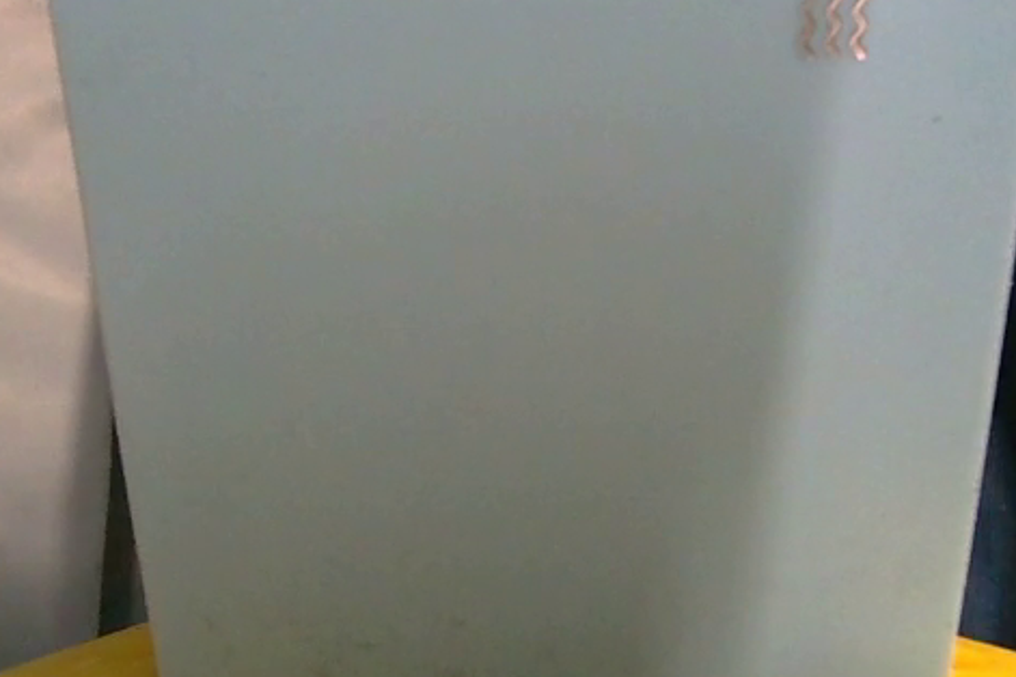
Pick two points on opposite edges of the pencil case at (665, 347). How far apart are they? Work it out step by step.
True size ≈ 6.1 cm
Opposite edges: (106, 347), (999, 347)
Size in the image = 999 - 106 = 893 px
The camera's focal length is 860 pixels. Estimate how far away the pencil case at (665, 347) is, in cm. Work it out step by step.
Distance from the camera = focal length * true size / size in the image = 860 * 6.1 / 893 = 5.9 cm
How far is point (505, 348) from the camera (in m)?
0.057
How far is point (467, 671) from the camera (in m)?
0.063
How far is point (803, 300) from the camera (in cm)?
5.6
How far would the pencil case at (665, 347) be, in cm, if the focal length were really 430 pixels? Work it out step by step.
Distance from the camera = focal length * true size / size in the image = 430 * 6.1 / 893 = 2.9 cm
